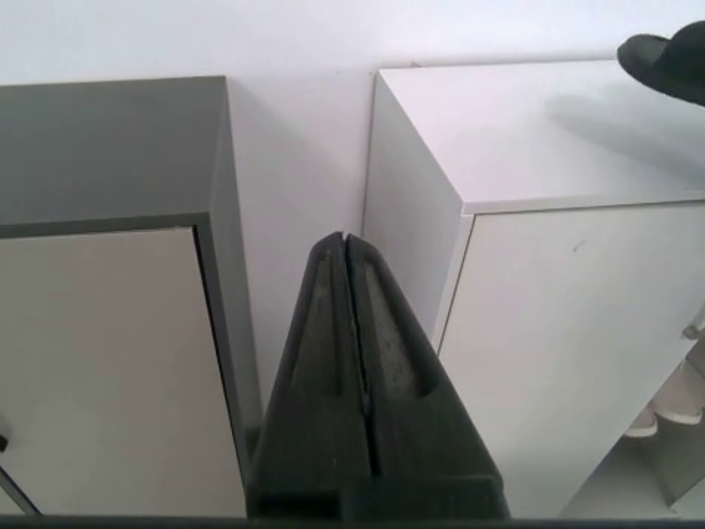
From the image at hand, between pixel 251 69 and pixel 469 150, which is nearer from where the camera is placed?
pixel 469 150

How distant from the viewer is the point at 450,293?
1.275ft

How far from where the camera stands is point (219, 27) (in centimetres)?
50.1

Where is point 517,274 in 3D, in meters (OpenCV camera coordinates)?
(0.127, 0.008, 0.388)

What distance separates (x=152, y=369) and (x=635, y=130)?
0.455m

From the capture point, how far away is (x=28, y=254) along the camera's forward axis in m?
0.302

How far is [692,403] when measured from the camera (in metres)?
0.671

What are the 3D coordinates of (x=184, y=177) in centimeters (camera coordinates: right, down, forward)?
(-12.4, -6.4, 34.1)

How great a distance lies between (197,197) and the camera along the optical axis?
12.66 inches

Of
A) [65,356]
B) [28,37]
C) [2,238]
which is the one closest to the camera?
[2,238]

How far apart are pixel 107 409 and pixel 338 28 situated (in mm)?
454

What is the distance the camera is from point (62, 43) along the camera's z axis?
483 mm

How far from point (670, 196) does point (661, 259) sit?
0.063 m

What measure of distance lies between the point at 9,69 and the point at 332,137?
36.5 centimetres

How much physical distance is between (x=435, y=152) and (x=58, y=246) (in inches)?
11.12

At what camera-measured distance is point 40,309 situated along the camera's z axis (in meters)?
0.333

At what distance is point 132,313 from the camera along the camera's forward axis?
349 millimetres

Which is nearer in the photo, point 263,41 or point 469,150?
point 469,150

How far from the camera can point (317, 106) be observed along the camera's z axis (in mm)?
563

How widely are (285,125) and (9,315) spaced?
35.2 centimetres

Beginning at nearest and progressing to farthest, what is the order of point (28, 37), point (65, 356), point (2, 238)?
point (2, 238) → point (65, 356) → point (28, 37)

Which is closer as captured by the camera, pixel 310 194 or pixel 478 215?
pixel 478 215

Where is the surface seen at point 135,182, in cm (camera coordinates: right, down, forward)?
(-15.6, -5.9, 33.2)
